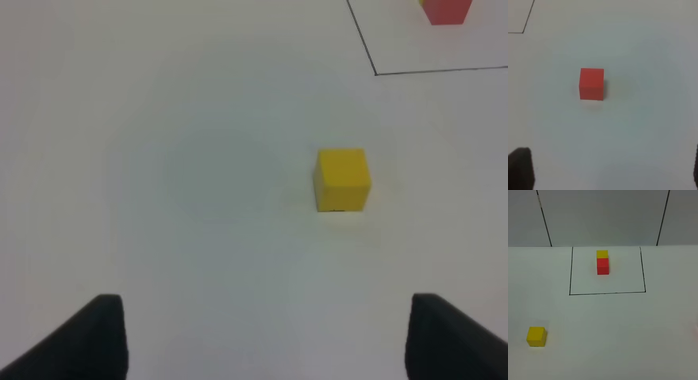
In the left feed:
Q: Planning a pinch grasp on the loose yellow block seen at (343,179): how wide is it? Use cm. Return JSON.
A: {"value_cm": 5.0}
